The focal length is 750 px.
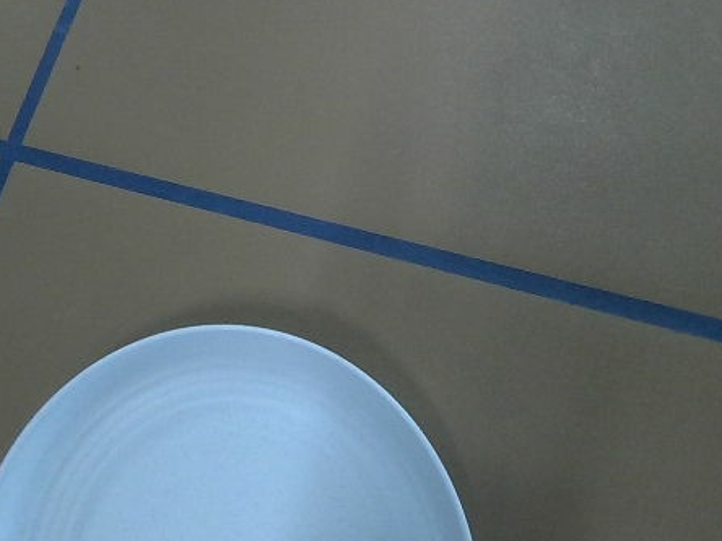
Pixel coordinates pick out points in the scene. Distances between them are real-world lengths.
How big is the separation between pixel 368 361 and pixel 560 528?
11.0cm

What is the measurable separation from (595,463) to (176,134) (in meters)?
0.26

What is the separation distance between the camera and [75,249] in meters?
0.39

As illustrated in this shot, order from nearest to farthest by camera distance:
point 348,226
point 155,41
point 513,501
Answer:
point 513,501 → point 348,226 → point 155,41

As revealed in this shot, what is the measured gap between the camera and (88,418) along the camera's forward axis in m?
0.35

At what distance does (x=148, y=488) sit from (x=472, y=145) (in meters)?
0.23

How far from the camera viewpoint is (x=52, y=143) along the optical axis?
40.9 cm

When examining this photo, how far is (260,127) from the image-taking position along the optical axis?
39.4 centimetres

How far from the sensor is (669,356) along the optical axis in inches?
13.58

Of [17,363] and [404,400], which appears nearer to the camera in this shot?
[404,400]

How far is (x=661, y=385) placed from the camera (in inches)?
13.50

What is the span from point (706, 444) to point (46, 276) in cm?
32.9

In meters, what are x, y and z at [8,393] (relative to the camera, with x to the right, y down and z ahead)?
(-0.181, 0.064, 0.383)

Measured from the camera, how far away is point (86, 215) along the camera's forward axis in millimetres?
397

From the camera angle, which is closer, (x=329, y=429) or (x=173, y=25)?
(x=329, y=429)

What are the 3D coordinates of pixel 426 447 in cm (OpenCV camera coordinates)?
(2.8, 7.4, 32.4)

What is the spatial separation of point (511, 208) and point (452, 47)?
9.2 cm

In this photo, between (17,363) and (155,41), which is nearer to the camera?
(17,363)

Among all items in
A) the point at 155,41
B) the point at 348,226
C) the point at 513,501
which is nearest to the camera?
the point at 513,501

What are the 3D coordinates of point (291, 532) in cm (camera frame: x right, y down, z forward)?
(-3.2, 11.8, 34.7)

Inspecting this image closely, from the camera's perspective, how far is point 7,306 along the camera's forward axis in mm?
393

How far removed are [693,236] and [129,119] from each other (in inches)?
11.56

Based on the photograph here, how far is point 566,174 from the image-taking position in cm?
36.7
